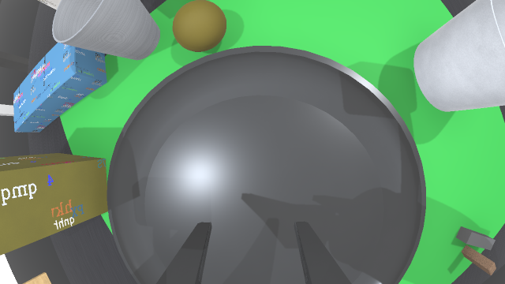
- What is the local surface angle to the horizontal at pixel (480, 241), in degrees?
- 0°.
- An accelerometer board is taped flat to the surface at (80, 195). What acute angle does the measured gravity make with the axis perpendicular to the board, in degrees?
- 90°.
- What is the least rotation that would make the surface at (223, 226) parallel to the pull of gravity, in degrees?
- 90°.
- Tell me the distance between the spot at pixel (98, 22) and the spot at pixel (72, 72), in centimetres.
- 8 centimeters.
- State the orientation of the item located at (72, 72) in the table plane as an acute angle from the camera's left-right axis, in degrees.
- 17°.
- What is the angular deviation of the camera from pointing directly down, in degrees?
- 7°.
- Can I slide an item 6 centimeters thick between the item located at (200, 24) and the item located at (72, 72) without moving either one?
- Yes.
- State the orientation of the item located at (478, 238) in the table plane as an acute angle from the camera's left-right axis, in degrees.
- 20°.
